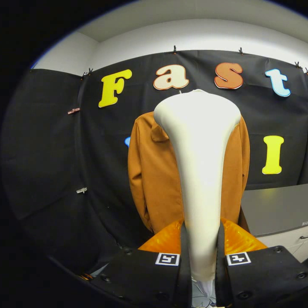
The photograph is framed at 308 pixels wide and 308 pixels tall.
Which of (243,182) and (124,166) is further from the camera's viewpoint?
(124,166)

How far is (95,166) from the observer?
40.55 inches

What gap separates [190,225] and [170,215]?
1.328 feet

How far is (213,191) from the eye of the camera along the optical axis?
9.8cm

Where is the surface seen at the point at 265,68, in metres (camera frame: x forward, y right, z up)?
(0.593, 0.715, 0.770)

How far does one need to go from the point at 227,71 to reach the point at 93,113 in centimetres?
102.2

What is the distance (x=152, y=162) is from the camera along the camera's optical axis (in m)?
0.467

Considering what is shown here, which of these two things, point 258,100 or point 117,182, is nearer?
point 258,100

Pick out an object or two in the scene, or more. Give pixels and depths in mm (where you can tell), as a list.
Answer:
- grey-topped cabinet [290,205]: 284 mm
- white wall [209,36]

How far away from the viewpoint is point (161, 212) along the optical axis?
1.548 feet

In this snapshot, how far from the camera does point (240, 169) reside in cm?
38.8

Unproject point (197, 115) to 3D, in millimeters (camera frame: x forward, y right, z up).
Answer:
(105, 33, 37)

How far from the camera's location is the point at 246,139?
392 millimetres

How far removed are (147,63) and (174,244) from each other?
1.120 m

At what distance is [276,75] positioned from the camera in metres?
0.571

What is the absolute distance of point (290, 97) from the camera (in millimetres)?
571

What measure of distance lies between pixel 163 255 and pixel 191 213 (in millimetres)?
50
